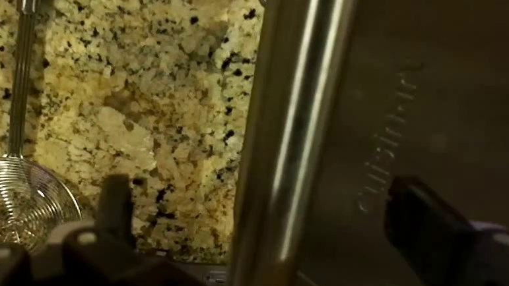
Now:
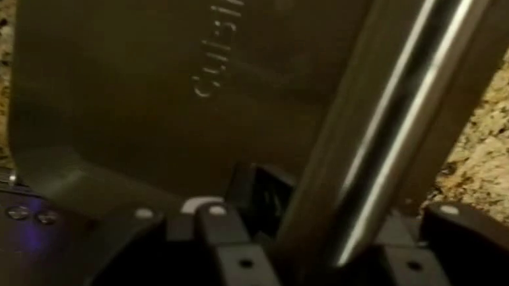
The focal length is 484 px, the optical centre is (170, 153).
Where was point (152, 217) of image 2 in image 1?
on the gripper
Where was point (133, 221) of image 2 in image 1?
on the gripper
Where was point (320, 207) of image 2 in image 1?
on the gripper
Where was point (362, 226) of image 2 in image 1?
moved
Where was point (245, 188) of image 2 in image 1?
on the gripper
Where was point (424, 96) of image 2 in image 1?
out of view
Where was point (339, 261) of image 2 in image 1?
on the gripper
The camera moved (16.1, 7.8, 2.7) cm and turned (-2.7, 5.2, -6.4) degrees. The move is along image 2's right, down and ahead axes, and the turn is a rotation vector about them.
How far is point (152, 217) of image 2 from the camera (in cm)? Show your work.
Same point in image 1: it moves with the camera, so can't triangulate
Depth ≈ 12.1 cm
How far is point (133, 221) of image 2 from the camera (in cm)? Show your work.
Same point in image 1: it moves with the camera, so can't triangulate
Depth ≈ 12.2 cm
